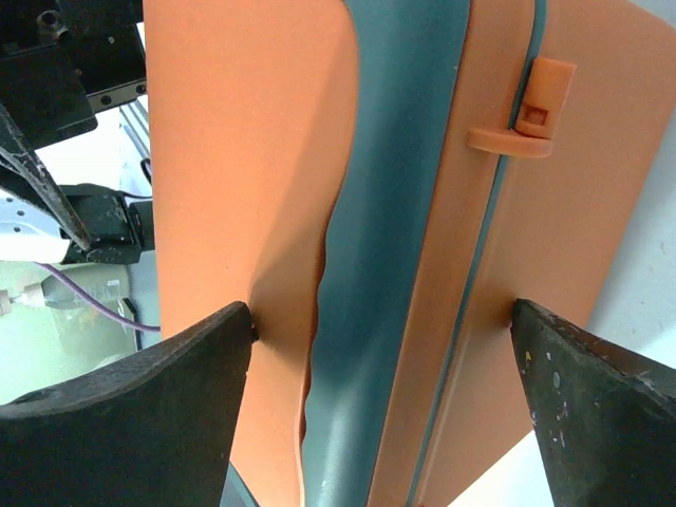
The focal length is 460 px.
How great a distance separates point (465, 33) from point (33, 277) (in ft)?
2.95

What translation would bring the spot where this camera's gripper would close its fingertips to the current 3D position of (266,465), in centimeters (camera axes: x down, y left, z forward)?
(5.8, 4.0, 1.6)

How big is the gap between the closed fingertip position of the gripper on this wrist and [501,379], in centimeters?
5.1

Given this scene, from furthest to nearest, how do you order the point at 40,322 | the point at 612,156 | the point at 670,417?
1. the point at 40,322
2. the point at 612,156
3. the point at 670,417

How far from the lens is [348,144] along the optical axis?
0.10 m

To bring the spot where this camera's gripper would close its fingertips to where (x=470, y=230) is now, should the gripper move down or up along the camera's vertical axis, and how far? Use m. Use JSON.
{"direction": "up", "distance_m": 0.023}

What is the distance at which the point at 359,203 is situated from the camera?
10.3cm

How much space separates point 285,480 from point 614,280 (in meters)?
0.17

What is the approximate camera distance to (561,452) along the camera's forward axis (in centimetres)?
10.2

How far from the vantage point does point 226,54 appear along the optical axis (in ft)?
0.44

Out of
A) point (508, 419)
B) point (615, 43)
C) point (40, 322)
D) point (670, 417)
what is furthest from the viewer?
point (40, 322)

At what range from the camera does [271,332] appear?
0.14 metres

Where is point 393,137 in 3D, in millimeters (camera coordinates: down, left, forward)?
(-24, -12, 95)

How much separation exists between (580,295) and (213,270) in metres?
0.15

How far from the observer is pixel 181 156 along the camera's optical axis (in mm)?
174

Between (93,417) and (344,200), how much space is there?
6.3 centimetres

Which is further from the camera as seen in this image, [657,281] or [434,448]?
[657,281]

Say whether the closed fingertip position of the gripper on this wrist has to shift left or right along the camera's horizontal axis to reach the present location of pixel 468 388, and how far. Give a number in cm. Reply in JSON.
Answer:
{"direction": "right", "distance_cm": 2.7}

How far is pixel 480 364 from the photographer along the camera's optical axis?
0.461 feet

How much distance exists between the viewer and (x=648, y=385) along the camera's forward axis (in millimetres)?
73

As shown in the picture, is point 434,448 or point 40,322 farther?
point 40,322

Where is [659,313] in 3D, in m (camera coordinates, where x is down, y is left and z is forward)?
(0.026, -0.141, 0.185)

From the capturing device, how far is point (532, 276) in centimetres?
14.3

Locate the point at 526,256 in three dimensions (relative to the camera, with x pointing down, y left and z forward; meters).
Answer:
(0.001, -0.058, 0.135)

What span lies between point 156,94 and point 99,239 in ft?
1.31

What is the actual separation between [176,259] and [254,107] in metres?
0.10

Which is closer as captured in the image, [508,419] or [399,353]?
[399,353]
